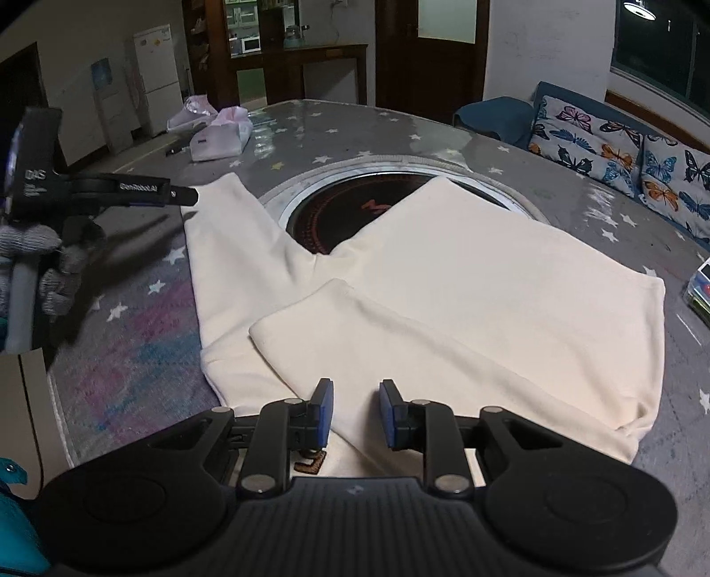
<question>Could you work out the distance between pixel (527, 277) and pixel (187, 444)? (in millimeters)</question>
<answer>257 millimeters</answer>
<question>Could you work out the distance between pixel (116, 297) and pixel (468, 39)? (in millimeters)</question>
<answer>2557 millimeters</answer>
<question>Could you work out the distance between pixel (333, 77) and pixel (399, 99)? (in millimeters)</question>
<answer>594 millimeters</answer>
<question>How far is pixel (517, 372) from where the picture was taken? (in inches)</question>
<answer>Pixel (517, 372) sits about 7.1 inches away.</answer>
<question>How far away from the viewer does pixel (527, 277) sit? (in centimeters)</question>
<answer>The depth is 24.1 centimeters.</answer>
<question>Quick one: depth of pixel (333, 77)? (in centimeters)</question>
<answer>Looks like 224.8 centimeters.</answer>
